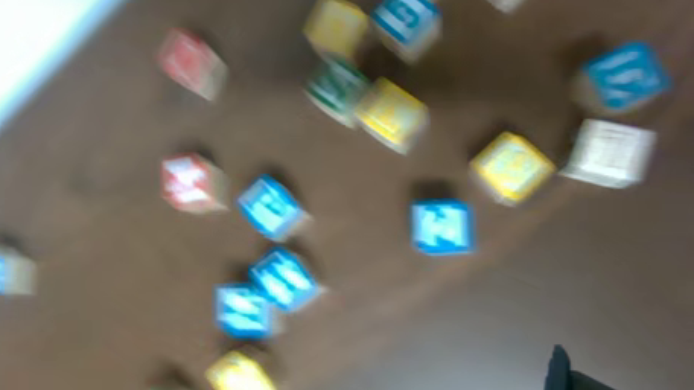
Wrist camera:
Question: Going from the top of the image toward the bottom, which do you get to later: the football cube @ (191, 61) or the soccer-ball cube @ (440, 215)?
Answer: The soccer-ball cube

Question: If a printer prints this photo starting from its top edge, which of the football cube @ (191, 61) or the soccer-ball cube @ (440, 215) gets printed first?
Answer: The football cube

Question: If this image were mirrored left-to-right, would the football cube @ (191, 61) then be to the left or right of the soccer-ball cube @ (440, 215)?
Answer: Right

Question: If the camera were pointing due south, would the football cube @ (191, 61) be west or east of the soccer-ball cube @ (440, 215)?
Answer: East

